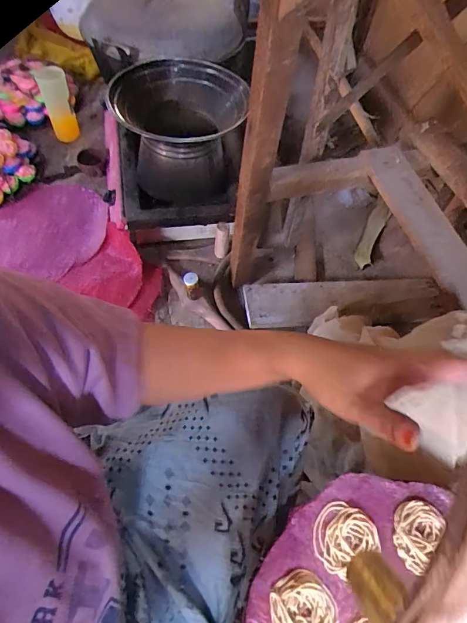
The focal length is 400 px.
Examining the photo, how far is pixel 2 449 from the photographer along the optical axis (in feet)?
0.757

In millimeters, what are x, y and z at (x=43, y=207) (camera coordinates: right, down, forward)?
(-554, -303, 1163)

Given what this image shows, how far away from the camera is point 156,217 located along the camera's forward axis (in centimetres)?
100.4

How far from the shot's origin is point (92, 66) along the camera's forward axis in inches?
58.74

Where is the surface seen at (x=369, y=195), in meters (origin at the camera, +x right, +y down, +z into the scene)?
(0.460, -0.391, 1.347)

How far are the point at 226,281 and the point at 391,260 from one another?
0.506 meters

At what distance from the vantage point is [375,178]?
812 mm

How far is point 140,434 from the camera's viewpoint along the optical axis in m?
0.517

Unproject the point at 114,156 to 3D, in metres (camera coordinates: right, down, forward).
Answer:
(-0.331, -0.429, 1.108)

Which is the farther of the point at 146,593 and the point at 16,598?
the point at 146,593

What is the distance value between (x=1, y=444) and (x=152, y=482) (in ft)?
0.916

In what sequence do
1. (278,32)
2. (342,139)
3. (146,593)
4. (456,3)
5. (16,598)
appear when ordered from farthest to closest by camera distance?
(342,139) → (456,3) → (278,32) → (146,593) → (16,598)

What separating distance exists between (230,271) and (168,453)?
26.15 inches

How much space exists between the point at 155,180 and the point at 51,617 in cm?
93.8

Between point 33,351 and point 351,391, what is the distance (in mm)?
208

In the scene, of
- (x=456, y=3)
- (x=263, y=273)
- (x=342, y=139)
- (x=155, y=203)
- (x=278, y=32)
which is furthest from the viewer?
(x=342, y=139)

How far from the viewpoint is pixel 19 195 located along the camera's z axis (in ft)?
3.808

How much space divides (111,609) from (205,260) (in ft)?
2.824

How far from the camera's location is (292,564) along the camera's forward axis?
410mm

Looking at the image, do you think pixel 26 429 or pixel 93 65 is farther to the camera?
pixel 93 65

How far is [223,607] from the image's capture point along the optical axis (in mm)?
479

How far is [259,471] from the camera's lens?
475 millimetres

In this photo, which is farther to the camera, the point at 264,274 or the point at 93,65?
the point at 93,65
